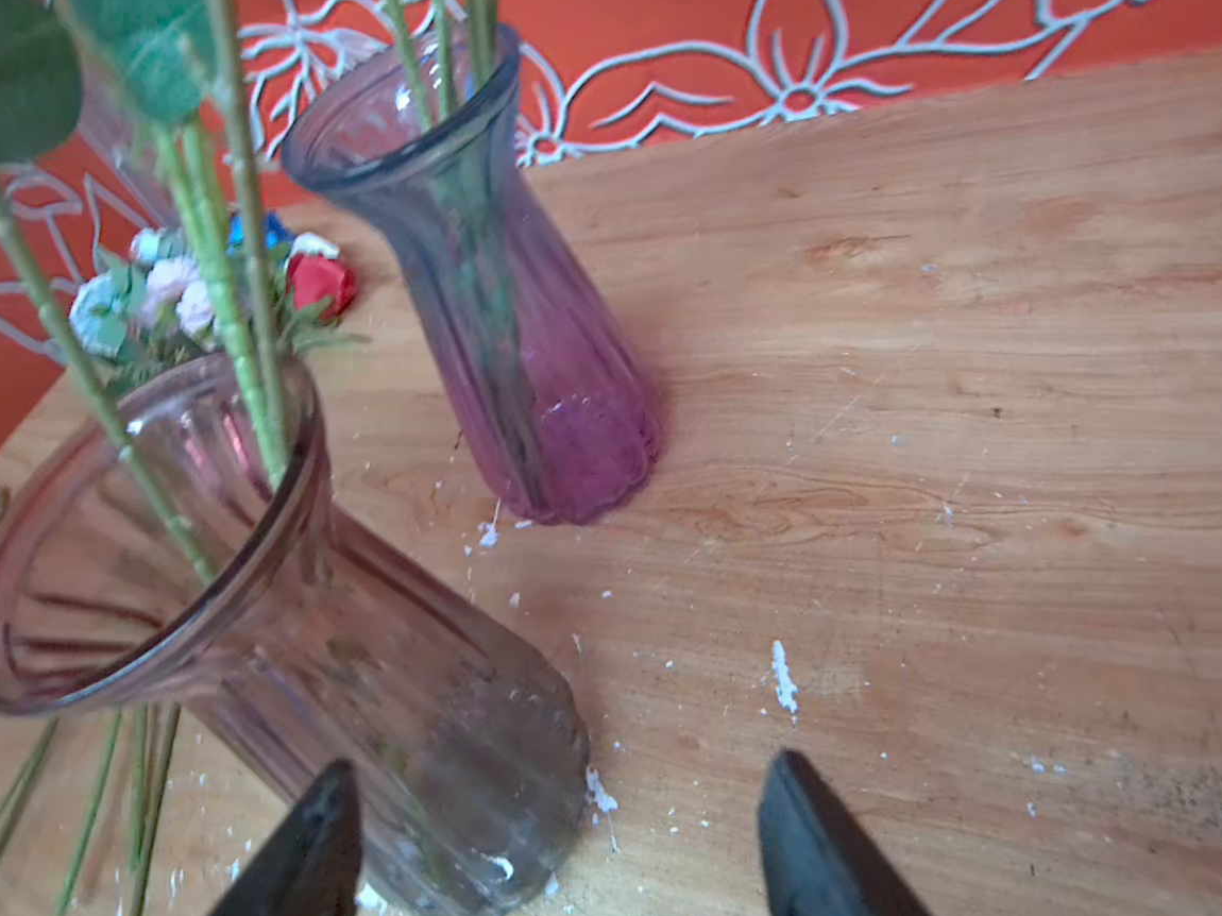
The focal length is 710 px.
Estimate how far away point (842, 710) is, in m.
0.291
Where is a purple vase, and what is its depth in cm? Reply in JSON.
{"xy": [552, 396], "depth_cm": 34.5}
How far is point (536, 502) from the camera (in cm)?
38.3
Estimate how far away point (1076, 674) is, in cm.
27.2
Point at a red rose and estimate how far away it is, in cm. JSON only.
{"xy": [318, 277], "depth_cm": 60.9}
